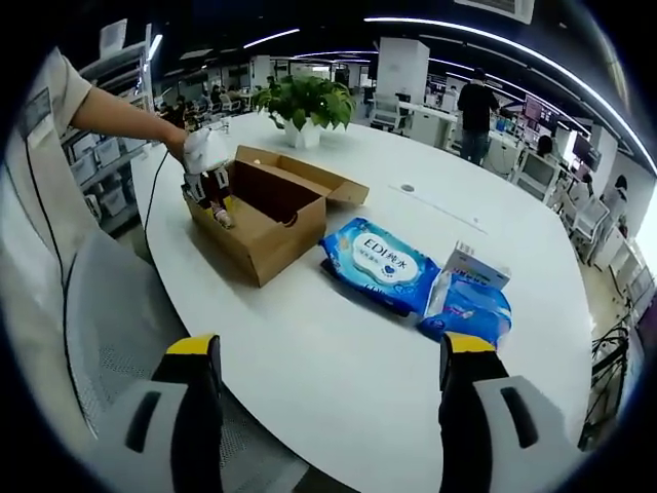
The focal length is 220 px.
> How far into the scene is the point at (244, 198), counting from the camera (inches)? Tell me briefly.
Roughly 19.4 inches.
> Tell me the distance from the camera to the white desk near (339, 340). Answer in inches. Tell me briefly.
Looks like 10.2 inches.
